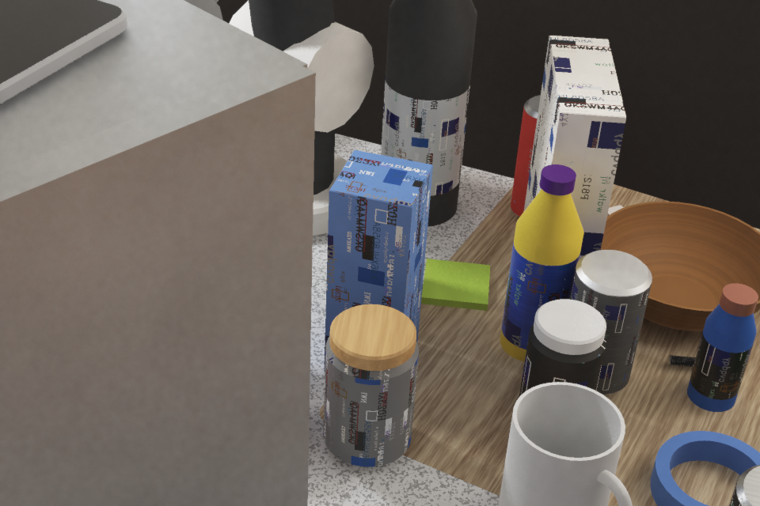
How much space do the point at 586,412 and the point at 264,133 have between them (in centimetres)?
51.3

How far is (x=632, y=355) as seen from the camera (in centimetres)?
105.6

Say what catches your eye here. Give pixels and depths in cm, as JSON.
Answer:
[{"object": "bottle", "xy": [724, 349], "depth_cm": 102.3}, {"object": "bowl", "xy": [685, 257], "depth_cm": 123.3}]

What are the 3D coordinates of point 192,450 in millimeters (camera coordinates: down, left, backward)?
(92, 87, -550)

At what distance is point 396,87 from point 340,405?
384 millimetres

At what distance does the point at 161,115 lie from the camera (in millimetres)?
459

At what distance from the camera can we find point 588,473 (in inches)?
33.82

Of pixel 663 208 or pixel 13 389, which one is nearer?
pixel 13 389

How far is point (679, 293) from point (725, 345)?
18.2 cm

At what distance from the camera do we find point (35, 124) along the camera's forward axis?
450mm

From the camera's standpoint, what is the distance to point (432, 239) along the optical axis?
126.3 cm

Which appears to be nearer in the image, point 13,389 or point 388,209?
point 13,389

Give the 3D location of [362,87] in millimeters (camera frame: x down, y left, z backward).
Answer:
(-170, 17, -1210)

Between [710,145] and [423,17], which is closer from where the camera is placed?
[423,17]

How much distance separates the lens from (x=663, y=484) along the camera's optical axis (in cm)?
95.6

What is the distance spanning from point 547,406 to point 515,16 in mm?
806

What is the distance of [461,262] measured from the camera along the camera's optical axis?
123.1 centimetres

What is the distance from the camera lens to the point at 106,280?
45.9 cm
